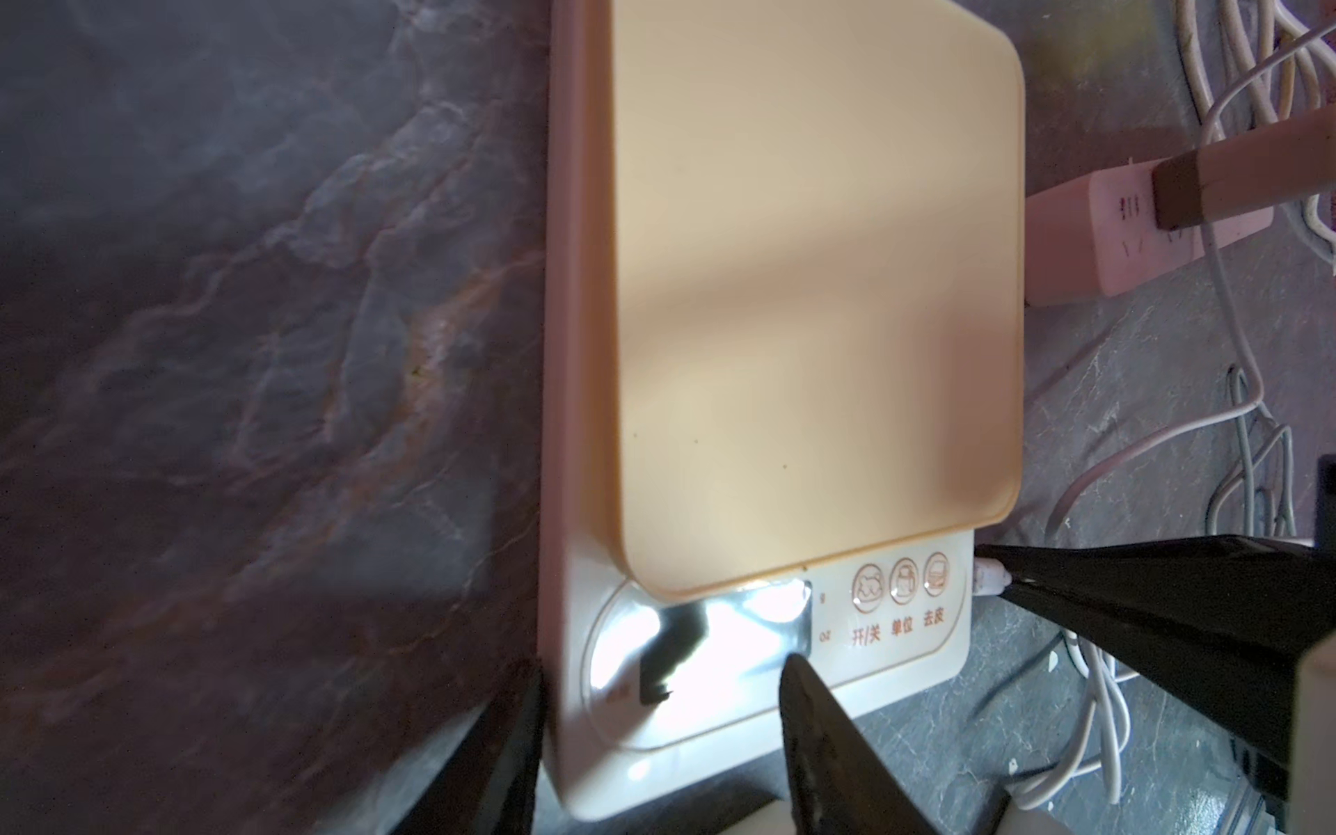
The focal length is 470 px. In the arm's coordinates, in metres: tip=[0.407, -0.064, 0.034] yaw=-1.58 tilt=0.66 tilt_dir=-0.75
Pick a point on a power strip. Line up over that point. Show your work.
Power strip: pixel (1128, 216)
Where the gripper would land: (657, 673)
Error right in the image ≈ 0.202 m
Error up in the image ≈ 0.121 m
Image right, in the arm's axes = (cos(yaw), sin(yaw)) = (cos(-1.58), sin(-1.58)) = (-0.009, -1.000)
Image up, in the arm's axes = (-sin(yaw), cos(yaw)) = (1.000, -0.009)
Move = error right × image right + error up × image up = 0.202 × (-0.009, -1.000) + 0.121 × (1.000, -0.009) = (0.119, -0.203) m
Target = tip + move = (0.407, -0.064) + (0.119, -0.203) = (0.526, -0.267) m
Length of the move = √(0.119² + (-0.203)²) = 0.235 m
Lined up before the move (within 0.02 m)? 0.235 ≥ 0.02, so no
